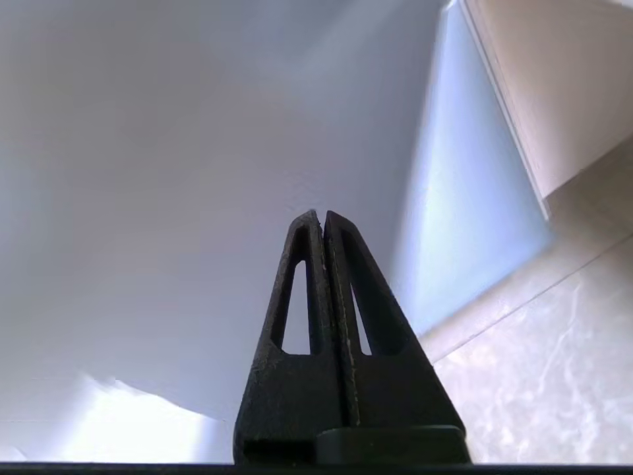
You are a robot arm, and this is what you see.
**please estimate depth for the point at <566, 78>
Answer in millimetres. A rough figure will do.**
about 836 millimeters

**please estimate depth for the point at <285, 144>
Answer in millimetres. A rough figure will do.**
about 618 millimeters

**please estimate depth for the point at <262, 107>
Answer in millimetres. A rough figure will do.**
about 567 millimeters

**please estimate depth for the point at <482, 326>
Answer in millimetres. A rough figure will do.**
about 1144 millimeters

